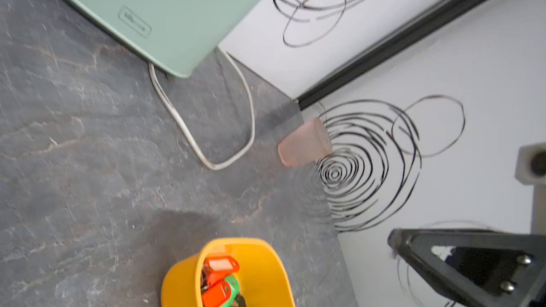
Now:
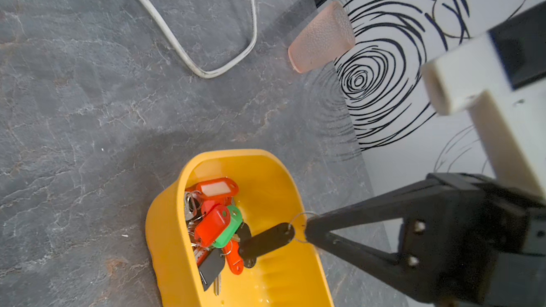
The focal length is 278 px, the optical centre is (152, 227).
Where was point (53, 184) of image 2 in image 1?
[95, 254]
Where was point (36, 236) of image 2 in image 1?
[79, 298]
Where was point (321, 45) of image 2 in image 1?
[305, 148]
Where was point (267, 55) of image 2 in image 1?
[261, 150]
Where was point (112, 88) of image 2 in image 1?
[143, 176]
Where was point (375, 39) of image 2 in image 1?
[348, 143]
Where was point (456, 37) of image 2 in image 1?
[410, 154]
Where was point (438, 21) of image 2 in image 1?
[396, 139]
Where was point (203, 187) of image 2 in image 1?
[211, 262]
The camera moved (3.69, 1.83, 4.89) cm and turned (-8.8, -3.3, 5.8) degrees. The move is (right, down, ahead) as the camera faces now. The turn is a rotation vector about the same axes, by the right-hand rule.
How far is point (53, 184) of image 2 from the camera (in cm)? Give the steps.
In image 1: (95, 254)
Lens distortion: small
Without the rotation = (95, 254) rotated by (8.8, 3.3, -5.8) degrees = (113, 216)
Parallax in x = 113 - 53 = 60 px
Pixels from centre = 113 - 152 = -39 px
Depth = (focal length × move right - pixels from centre × move ahead) / parallax = (278 × 3.69 - (-39) × 4.89) / 60 = (1025.82 - (-190.71)) / 60 = 1216.53 / 60 = 20.3 cm
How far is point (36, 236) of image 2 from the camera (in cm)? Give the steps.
In image 1: (79, 298)
Lens distortion: small
Without the rotation = (79, 298) rotated by (8.8, 3.3, -5.8) degrees = (103, 259)
Parallax in x = 103 - 36 = 67 px
Pixels from centre = 103 - 152 = -49 px
Depth = (focal length × move right - pixels from centre × move ahead) / parallax = (278 × 3.69 - (-49) × 4.89) / 67 = (1025.82 - (-239.61)) / 67 = 1265.43 / 67 = 18.9 cm
